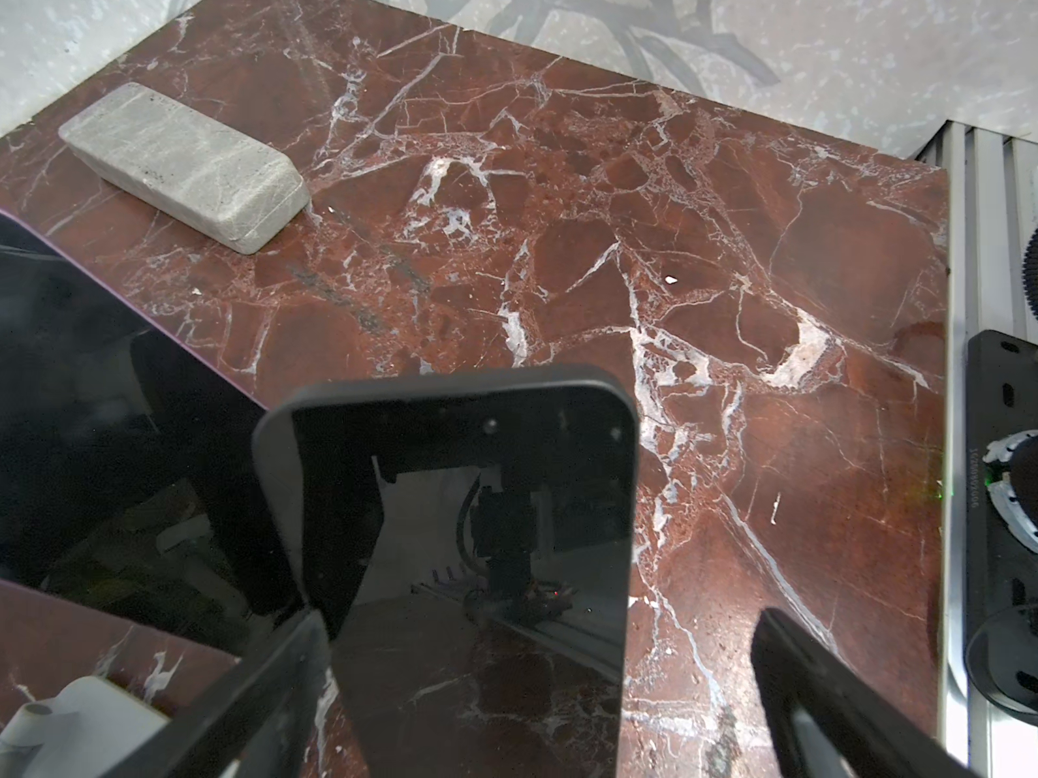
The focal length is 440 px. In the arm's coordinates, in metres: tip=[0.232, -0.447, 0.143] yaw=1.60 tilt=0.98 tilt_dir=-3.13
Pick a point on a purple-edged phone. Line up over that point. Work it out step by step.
Purple-edged phone: at (51, 415)
Spot straight below the gripper: (539, 633)
Offset right in the picture ≈ -0.131 m
Offset up in the picture ≈ 0.050 m
Picture right, in the arm's axes = (cos(yaw), sin(yaw)) = (cos(1.60), sin(1.60)) = (-0.029, 1.000)
Picture up, in the arm's axes = (-sin(yaw), cos(yaw)) = (-1.000, -0.029)
Move = offset right × picture right + offset up × picture up = -0.131 × (-0.029, 1.000) + 0.050 × (-1.000, -0.029) = (-0.046, -0.132) m
Goal = tip + move = (0.232, -0.447) + (-0.046, -0.132) = (0.186, -0.579) m
Distance to move = √((-0.046)² + (-0.132)²) = 0.140 m
Lined up before moving (within 0.02 m)? 0.140 ≥ 0.02, so no
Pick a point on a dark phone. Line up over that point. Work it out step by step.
Dark phone: at (457, 537)
Spot straight below the gripper: (539, 633)
Offset right in the picture ≈ -0.017 m
Offset up in the picture ≈ 0.016 m
Picture right, in the arm's axes = (cos(yaw), sin(yaw)) = (cos(1.60), sin(1.60)) = (-0.029, 1.000)
Picture up, in the arm's axes = (-sin(yaw), cos(yaw)) = (-1.000, -0.029)
Move = offset right × picture right + offset up × picture up = -0.017 × (-0.029, 1.000) + 0.016 × (-1.000, -0.029) = (-0.016, -0.017) m
Goal = tip + move = (0.232, -0.447) + (-0.016, -0.017) = (0.216, -0.464) m
Distance to move = √((-0.016)² + (-0.017)²) = 0.023 m
Lined up before moving (within 0.02 m)? 0.023 ≥ 0.02, so no
